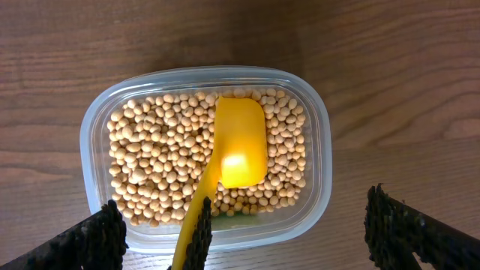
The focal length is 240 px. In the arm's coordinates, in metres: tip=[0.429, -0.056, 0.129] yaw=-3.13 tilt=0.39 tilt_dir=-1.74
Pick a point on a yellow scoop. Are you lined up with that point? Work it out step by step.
Yellow scoop: pixel (237, 164)
Going straight down, the gripper lands at: (230, 183)
Error right in the picture ≈ 0.004 m
Error up in the picture ≈ 0.014 m
Picture right, in the arm's axes = (cos(yaw), sin(yaw)) = (cos(-3.13), sin(-3.13)) = (-1.000, -0.012)
Picture up, in the arm's axes = (-sin(yaw), cos(yaw)) = (0.012, -1.000)
Move = error right × picture right + error up × picture up = 0.004 × (-1.000, -0.012) + 0.014 × (0.012, -1.000) = (-0.004, -0.014) m
Target = tip + move = (0.429, -0.056) + (-0.004, -0.014) = (0.425, -0.070) m
Length of the move = √((-0.004)² + (-0.014)²) = 0.015 m
Lined up (within 0.02 m)? 0.015 < 0.02, so yes
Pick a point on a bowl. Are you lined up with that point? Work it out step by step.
Bowl: pixel (242, 232)
Going straight down, the gripper lands at: (230, 183)
Error right in the picture ≈ 0.009 m
Error up in the picture ≈ -0.035 m
Picture right, in the arm's axes = (cos(yaw), sin(yaw)) = (cos(-3.13), sin(-3.13)) = (-1.000, -0.012)
Picture up, in the arm's axes = (-sin(yaw), cos(yaw)) = (0.012, -1.000)
Move = error right × picture right + error up × picture up = 0.009 × (-1.000, -0.012) + (-0.035) × (0.012, -1.000) = (-0.009, 0.035) m
Target = tip + move = (0.429, -0.056) + (-0.009, 0.035) = (0.420, -0.021) m
Length of the move = √((-0.009)² + 0.035²) = 0.036 m
Lined up (within 0.02 m)? 0.036 ≥ 0.02, so no
